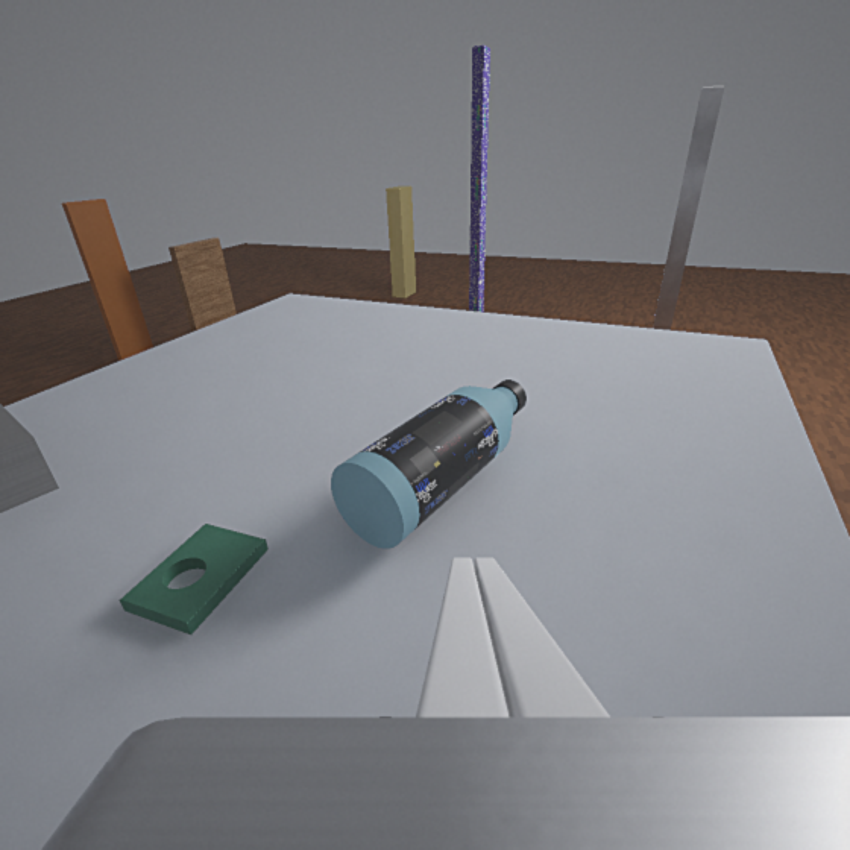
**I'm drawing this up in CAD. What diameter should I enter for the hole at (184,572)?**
2.4 centimetres.

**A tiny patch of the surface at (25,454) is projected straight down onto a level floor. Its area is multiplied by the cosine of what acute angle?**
90 deg.

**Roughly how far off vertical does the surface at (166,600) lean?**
90 deg.

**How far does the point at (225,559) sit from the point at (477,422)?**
18.5 centimetres.

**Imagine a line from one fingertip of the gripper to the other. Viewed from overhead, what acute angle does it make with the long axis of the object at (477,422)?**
54 deg.

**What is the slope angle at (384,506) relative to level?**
90 deg.

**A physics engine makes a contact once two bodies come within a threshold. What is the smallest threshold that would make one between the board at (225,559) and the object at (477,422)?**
4.8 centimetres.

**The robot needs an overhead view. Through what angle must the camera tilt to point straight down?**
60 deg.

